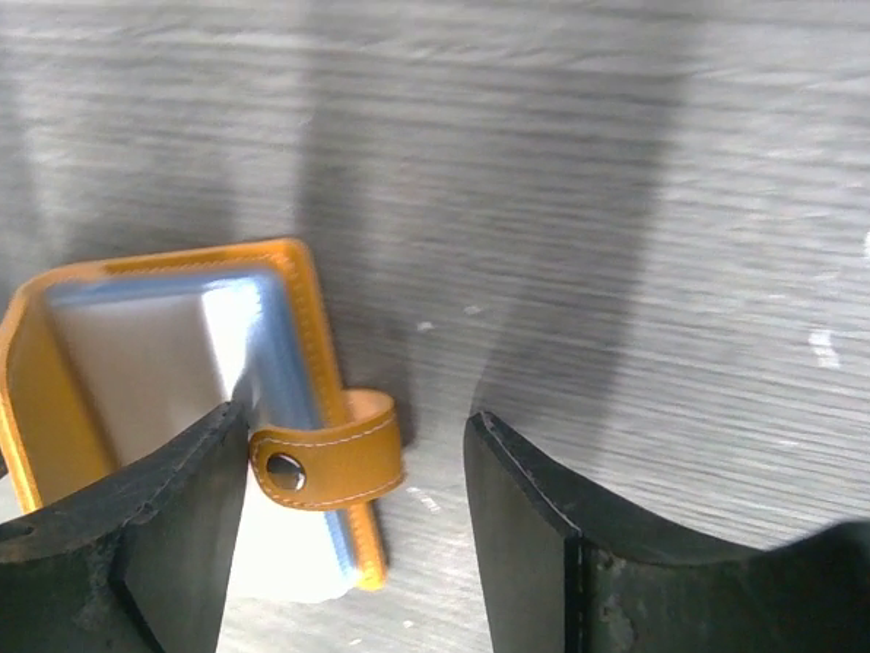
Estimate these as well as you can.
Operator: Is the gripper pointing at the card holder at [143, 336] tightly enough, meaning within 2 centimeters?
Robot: no
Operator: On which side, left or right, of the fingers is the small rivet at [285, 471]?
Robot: left
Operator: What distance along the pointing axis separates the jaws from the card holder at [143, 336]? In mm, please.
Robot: about 15 millimeters
